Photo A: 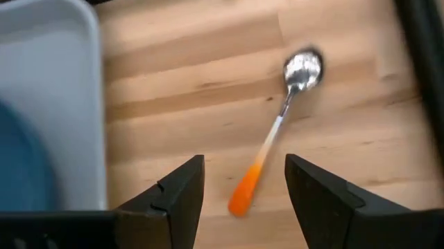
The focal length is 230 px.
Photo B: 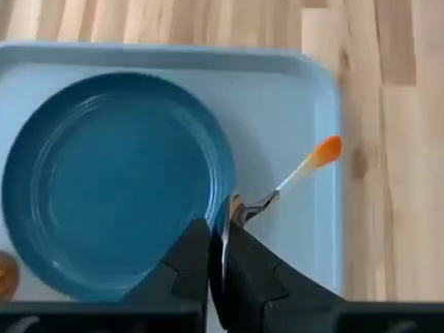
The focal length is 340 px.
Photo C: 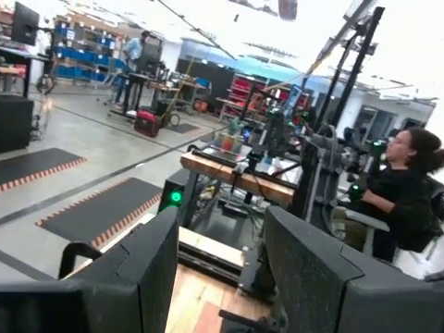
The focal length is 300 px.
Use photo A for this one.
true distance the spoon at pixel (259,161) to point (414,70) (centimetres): 15.1
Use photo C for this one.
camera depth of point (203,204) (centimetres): 279.8
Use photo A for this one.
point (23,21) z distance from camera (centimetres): 25.9
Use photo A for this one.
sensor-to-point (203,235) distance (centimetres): 20.3
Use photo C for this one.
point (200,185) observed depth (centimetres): 216.1
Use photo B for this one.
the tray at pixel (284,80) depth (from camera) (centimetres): 41.4
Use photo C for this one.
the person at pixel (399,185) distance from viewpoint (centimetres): 194.2
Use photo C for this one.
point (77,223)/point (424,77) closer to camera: point (77,223)
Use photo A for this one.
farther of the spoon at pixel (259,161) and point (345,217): spoon at pixel (259,161)
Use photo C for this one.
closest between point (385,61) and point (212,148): point (212,148)
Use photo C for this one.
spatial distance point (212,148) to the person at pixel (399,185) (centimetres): 122.2
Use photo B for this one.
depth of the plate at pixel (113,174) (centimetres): 36.7
